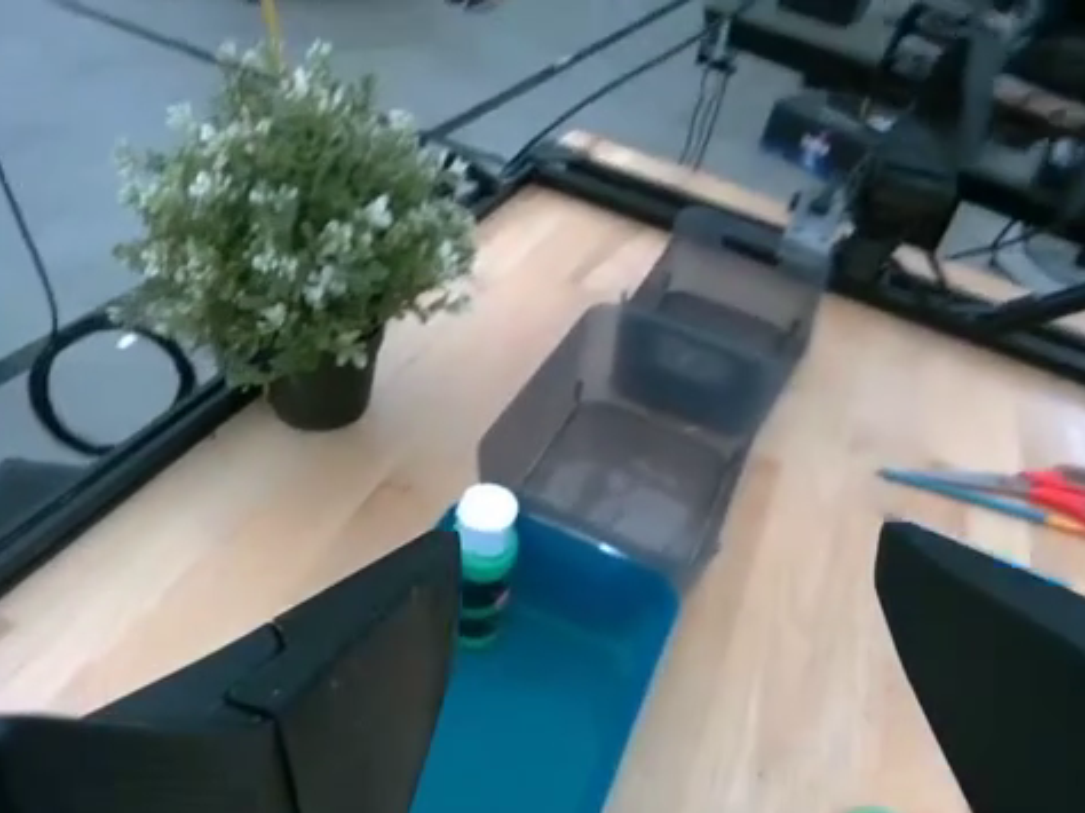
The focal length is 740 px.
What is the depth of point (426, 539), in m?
0.101
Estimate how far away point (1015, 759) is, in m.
0.077
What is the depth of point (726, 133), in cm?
298.6
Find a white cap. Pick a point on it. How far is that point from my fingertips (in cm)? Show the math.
Where the fingertips would meet: pixel (665, 549), depth ≈ 11.0 cm
White cap: pixel (486, 511), depth ≈ 33.7 cm
Forward = object depth - fingertip depth = 33.7 - 11.0 = 22.7 cm
Right of the fingertips ≈ -6.0 cm
Down from the fingertips ≈ 2.3 cm
Total distance = sqrt(forward^2 + right^2 + down^2) = sqrt(22.7^2 + (-6.0)^2 + 2.3^2) = 23.6 cm
